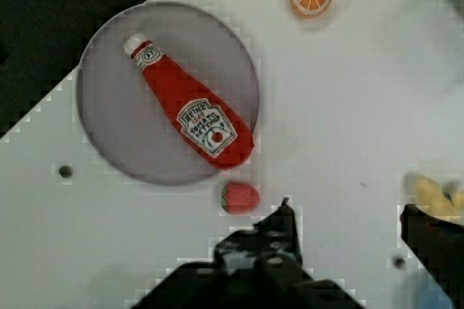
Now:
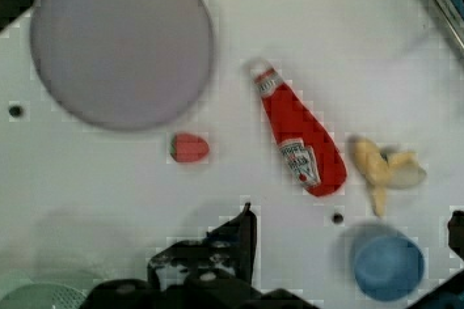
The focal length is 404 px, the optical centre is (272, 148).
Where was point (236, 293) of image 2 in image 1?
on the gripper
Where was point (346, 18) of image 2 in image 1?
out of view
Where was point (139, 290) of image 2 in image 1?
on the gripper
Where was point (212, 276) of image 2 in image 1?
on the gripper
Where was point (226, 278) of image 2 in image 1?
on the gripper
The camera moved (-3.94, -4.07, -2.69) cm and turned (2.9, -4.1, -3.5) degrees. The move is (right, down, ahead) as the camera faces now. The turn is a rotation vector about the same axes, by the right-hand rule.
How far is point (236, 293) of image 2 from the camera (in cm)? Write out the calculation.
In image 1: it moves with the camera, so can't triangulate
Estimated depth: about 9.4 cm
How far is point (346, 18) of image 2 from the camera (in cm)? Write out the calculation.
In image 1: out of view, so can't triangulate
Estimated depth: about 55.7 cm
